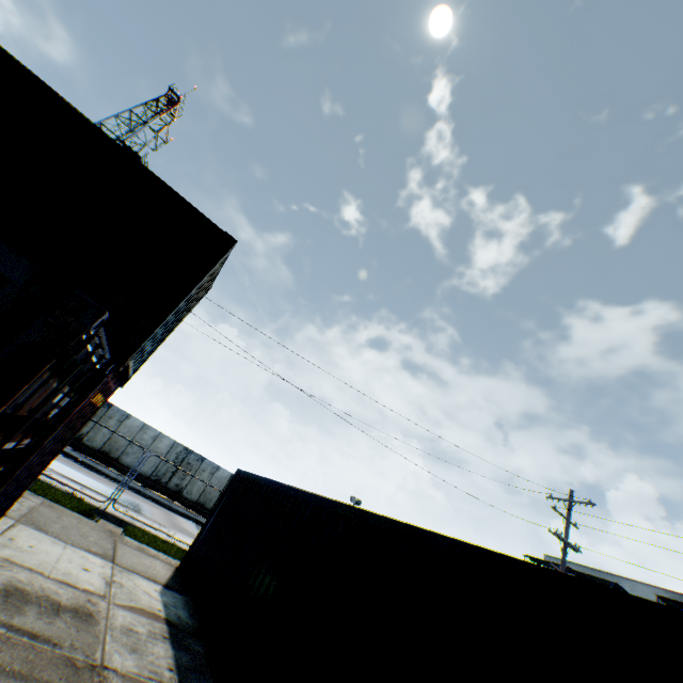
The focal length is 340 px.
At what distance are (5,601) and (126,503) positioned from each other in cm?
1354

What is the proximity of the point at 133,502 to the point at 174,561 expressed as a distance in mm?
9081

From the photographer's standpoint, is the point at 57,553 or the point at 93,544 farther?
the point at 93,544

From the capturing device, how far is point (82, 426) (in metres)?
6.48

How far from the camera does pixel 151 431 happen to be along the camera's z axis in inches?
952

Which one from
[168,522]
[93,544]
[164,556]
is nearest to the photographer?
[93,544]

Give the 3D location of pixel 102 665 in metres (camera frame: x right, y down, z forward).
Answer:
(-2.93, 3.98, 4.20)

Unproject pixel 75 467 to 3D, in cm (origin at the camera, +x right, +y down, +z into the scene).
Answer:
(-1358, 645, 1742)

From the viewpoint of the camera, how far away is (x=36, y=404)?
321 cm

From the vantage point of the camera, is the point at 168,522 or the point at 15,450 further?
the point at 168,522

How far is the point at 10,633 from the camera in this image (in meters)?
3.88

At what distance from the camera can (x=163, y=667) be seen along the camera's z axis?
15.9 ft

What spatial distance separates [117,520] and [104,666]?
29.5 feet

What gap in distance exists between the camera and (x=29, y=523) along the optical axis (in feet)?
23.2

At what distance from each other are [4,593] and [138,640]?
1.92m

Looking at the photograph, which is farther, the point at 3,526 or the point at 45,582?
the point at 3,526

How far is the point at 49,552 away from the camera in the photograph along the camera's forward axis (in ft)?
20.8

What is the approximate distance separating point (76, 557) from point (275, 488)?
4.01m

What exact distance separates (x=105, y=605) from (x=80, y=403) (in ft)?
11.8

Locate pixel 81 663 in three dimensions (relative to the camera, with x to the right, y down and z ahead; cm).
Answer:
(-307, 380, 404)

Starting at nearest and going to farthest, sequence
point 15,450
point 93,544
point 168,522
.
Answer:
point 15,450
point 93,544
point 168,522

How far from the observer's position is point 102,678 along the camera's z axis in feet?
13.1

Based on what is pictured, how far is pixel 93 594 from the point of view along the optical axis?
225 inches
